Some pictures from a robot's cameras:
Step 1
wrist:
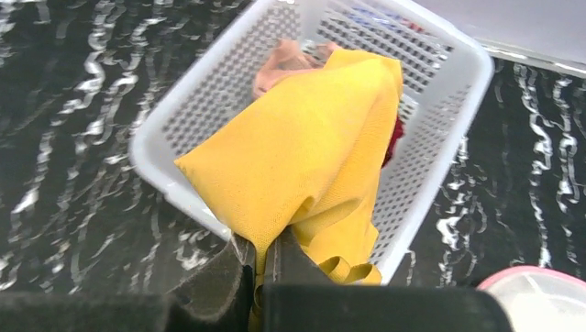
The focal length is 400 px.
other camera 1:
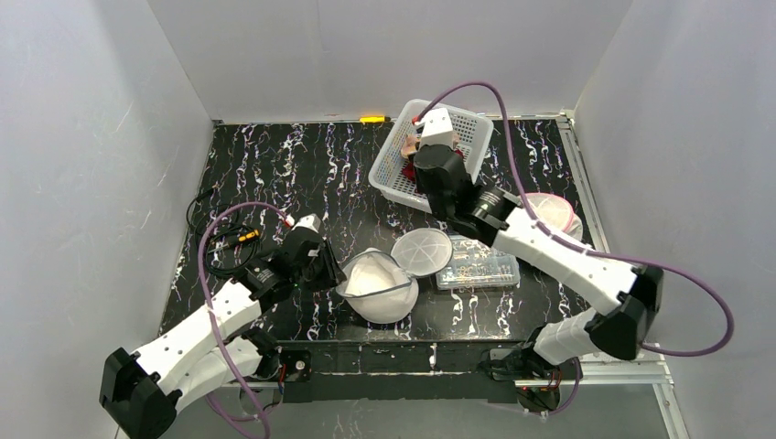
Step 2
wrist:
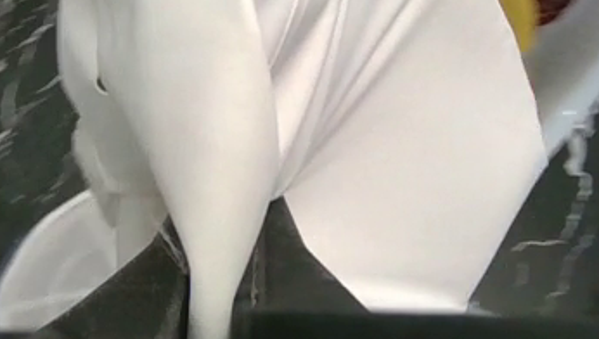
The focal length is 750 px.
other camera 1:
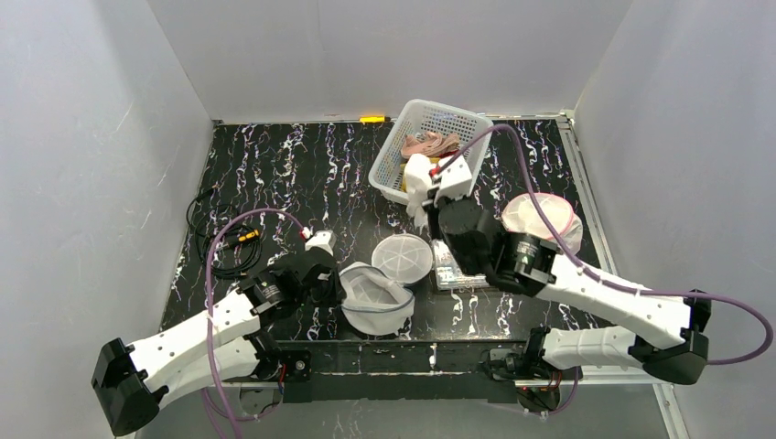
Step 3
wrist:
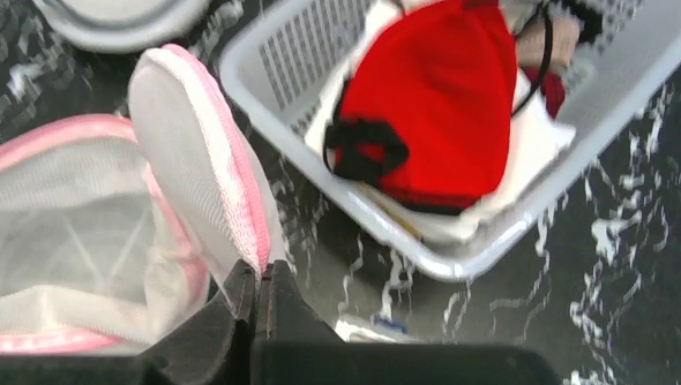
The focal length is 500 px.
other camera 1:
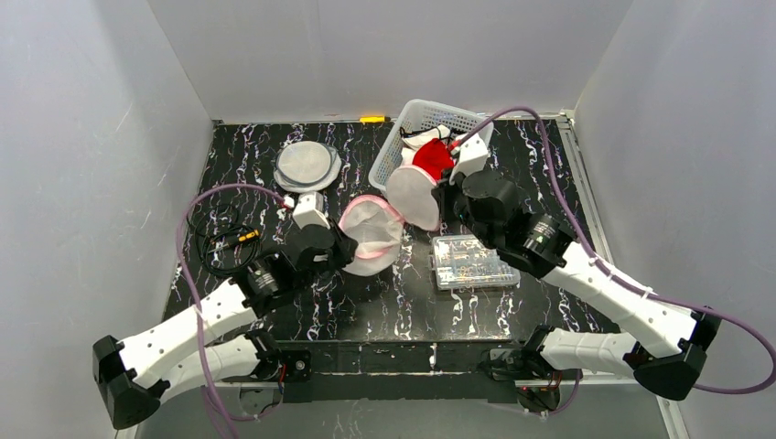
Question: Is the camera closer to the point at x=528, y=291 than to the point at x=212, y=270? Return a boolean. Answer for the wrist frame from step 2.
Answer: false

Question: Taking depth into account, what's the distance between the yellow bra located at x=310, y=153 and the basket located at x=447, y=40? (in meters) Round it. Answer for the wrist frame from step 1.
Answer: 0.42 metres

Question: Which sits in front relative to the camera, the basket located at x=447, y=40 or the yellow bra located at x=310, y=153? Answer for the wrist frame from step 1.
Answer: the yellow bra

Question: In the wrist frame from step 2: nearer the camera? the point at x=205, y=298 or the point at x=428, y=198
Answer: the point at x=205, y=298

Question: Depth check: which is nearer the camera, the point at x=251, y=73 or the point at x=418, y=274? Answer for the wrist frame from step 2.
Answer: the point at x=251, y=73

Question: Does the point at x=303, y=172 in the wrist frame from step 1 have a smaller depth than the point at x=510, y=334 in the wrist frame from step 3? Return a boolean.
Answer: true

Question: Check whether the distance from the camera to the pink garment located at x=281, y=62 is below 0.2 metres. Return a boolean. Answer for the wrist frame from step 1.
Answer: false

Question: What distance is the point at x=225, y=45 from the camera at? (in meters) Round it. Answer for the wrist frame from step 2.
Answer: 0.10 metres

